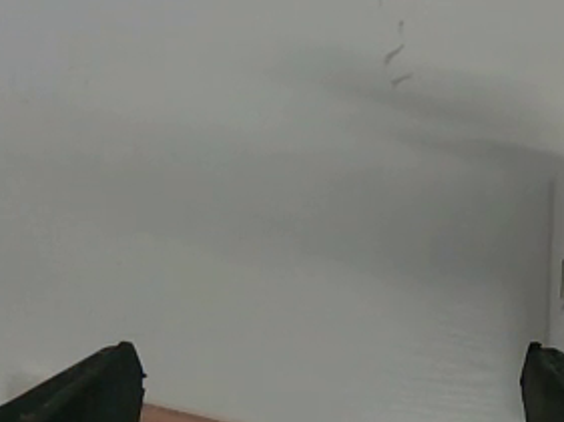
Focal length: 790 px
the spot at 179,153 camera depth ... 17 inches.
distance from camera to the spot at 286,360 ... 15 inches.
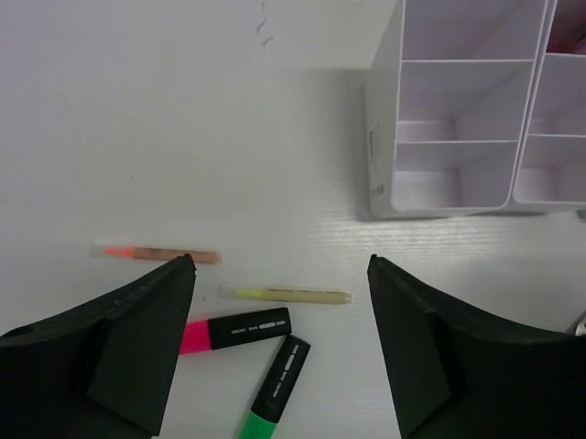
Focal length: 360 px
the spot at 162,240 camera depth ... 13 inches.
distance from camera to the spot at 103,69 ... 14 inches.
